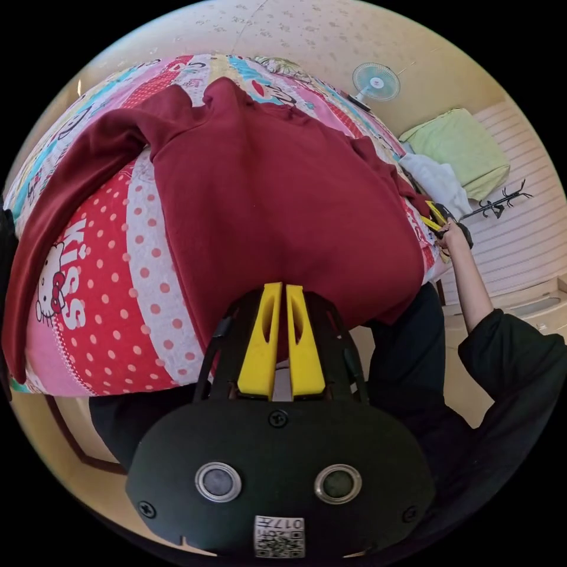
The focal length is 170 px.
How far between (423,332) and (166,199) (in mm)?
538

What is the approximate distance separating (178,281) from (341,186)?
254 millimetres

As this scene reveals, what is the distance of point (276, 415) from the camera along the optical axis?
0.048 meters

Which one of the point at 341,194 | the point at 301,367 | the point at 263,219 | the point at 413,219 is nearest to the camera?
the point at 301,367

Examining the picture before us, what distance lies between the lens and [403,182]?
40.5cm

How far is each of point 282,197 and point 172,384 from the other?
0.761 feet

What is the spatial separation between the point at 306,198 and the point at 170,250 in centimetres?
16.3

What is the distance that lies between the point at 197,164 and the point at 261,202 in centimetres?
8.0

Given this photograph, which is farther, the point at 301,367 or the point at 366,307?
the point at 366,307

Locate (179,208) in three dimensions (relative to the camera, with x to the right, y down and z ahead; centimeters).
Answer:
(-9.0, -6.9, 11.5)

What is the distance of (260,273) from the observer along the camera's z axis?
6.00 inches

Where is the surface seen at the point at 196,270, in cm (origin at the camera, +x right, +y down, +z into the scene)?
(-7.1, -1.5, 12.1)

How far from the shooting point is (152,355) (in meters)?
0.108

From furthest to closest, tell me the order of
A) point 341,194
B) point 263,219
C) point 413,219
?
point 413,219 > point 341,194 > point 263,219

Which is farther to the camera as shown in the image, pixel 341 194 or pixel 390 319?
pixel 390 319

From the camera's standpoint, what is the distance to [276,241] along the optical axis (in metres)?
0.164

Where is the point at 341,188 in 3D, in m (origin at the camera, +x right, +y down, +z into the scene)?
(0.087, -0.157, 0.222)

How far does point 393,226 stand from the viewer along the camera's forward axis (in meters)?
0.261

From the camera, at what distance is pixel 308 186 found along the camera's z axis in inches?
7.67

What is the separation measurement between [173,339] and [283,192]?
189 millimetres

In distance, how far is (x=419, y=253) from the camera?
292 mm

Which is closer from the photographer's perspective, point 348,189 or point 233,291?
point 233,291

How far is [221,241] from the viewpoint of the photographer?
0.445ft
